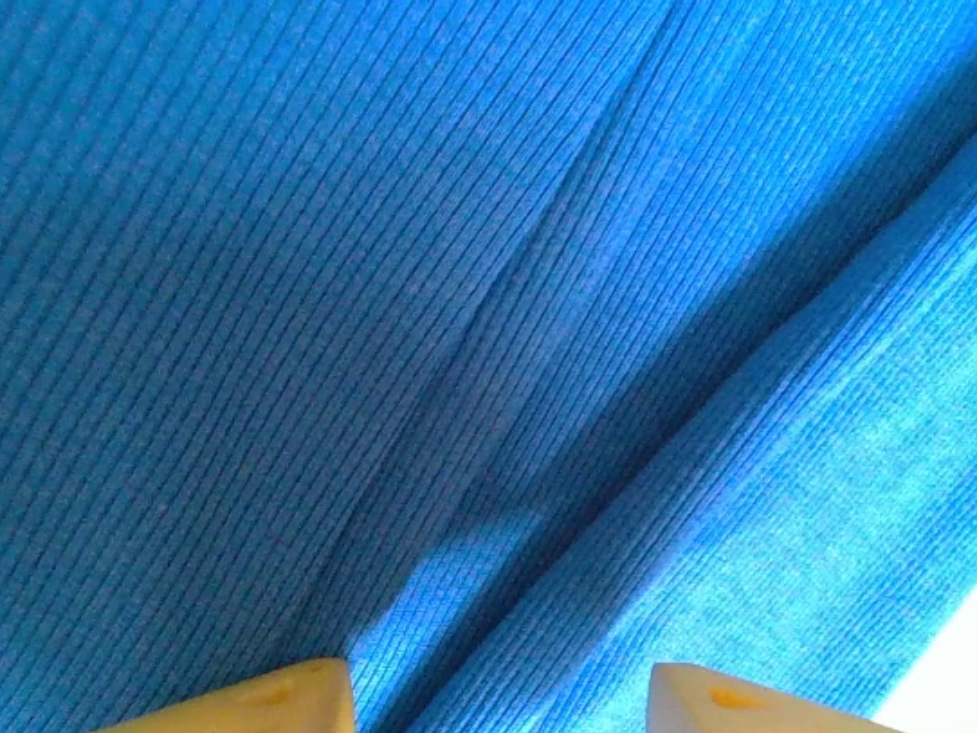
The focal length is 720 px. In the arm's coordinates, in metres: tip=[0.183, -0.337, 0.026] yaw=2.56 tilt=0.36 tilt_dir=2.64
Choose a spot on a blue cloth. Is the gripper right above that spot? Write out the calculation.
Blue cloth: at (505, 355)
Spot straight below the gripper: (484, 667)
Error right in the image ≈ 0.005 m
Error up in the image ≈ 0.043 m
Image right, in the arm's axes = (cos(yaw), sin(yaw)) = (cos(2.56), sin(2.56)) = (-0.836, 0.549)
Image up, in the arm's axes = (-sin(yaw), cos(yaw)) = (-0.549, -0.836)
Move = error right * image right + error up * image up = 0.005 * (-0.836, 0.549) + 0.043 * (-0.549, -0.836) = (-0.028, -0.033) m
Target = tip + move = (0.183, -0.337) + (-0.028, -0.033) = (0.155, -0.370) m
Length of the move = sqrt((-0.028)^2 + (-0.033)^2) = 0.043 m
Lined up (within 0.02 m)? 0.043 >= 0.02, so no
